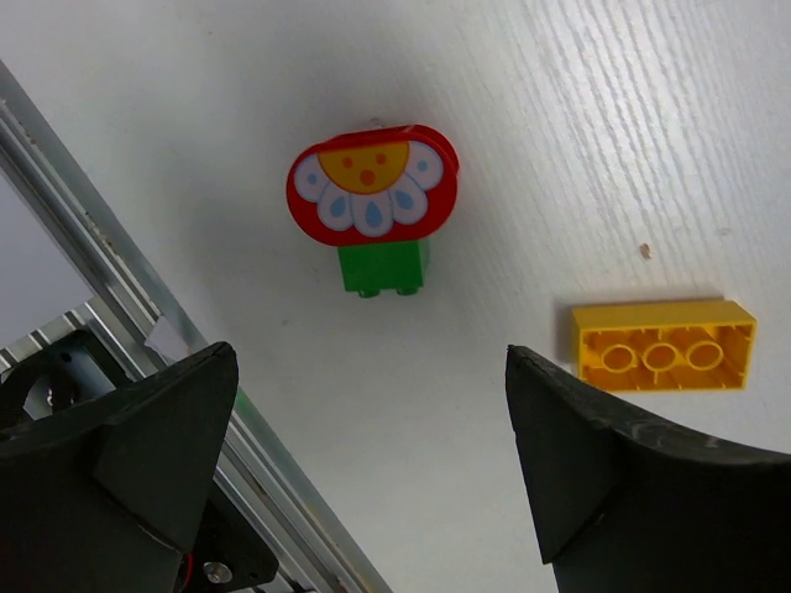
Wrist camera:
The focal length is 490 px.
[request] Scanned at equal distance, which of the green lego at pixel (375, 268) or the orange-yellow lego at pixel (658, 346) would fill more pixels of a time-of-flight sensor's image?
[reply] the orange-yellow lego
[request] An instruction says 'move ___ from the orange-yellow lego at pixel (658, 346) to reach the green lego at pixel (375, 268)' in the camera's view. Which word would make it wrong, left or right?
[reply] right
[request] Shifting the orange-yellow lego at pixel (658, 346) which way, right or left in the camera view, would widen the horizontal gap between it and the green lego at pixel (375, 268)?
[reply] right
